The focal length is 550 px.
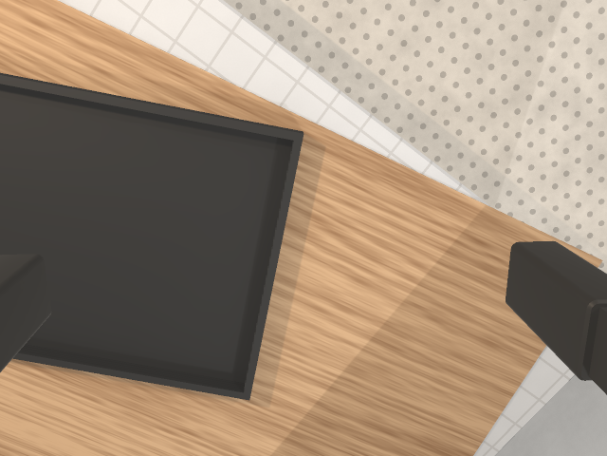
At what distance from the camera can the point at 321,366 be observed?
15.69 inches

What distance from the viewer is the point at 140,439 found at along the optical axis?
0.409 m

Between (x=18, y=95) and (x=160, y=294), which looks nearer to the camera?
(x=18, y=95)

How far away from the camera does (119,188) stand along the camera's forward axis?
355 mm

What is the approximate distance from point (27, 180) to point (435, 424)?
337 millimetres

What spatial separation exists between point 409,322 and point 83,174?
0.801ft

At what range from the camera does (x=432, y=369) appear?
40.3cm

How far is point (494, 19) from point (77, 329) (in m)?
0.908

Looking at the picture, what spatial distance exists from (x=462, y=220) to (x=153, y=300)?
0.715 ft

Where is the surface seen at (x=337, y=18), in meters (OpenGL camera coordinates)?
(0.059, 0.373, -0.983)

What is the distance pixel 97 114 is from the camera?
0.342 meters

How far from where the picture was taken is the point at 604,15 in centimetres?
100.4

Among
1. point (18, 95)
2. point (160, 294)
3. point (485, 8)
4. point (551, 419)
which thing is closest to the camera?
point (18, 95)

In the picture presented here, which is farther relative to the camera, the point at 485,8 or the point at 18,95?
the point at 485,8

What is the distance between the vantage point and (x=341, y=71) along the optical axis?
1.008 m

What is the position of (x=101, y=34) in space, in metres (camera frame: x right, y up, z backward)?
(-0.125, 0.119, -0.332)

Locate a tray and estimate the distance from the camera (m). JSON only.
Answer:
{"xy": [102, 218], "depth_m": 0.360}

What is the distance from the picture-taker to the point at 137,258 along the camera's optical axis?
36.8 cm
